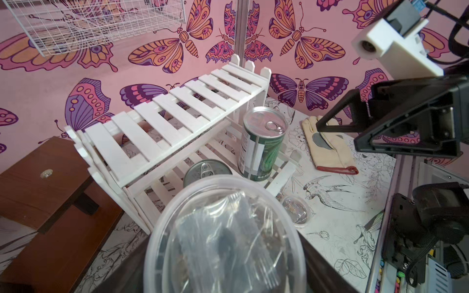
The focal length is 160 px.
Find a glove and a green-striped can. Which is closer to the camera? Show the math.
Glove: at (331, 154), depth ≈ 54.2 cm
Green-striped can: at (264, 122), depth ≈ 27.4 cm
Depths: 27.4 < 54.2
Answer: green-striped can
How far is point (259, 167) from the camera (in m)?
0.299
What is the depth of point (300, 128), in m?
0.632
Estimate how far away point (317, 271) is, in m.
0.064
